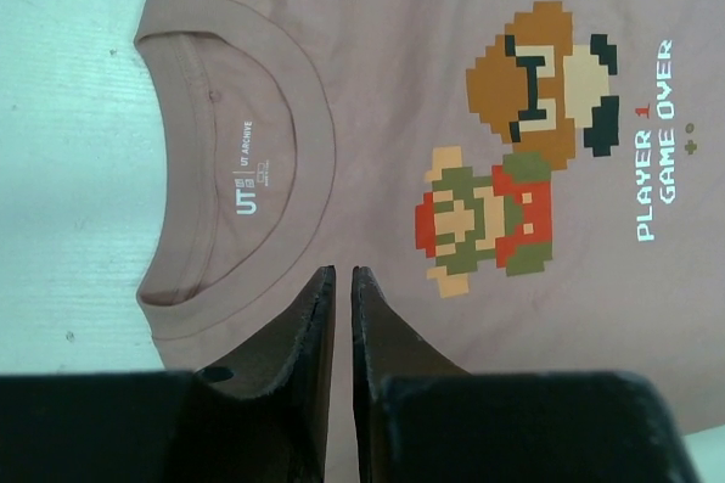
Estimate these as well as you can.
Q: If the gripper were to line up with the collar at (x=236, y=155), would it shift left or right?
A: left
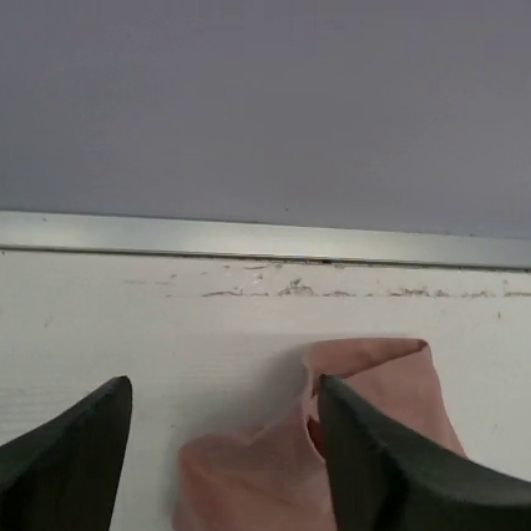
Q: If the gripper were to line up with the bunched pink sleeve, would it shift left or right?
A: right
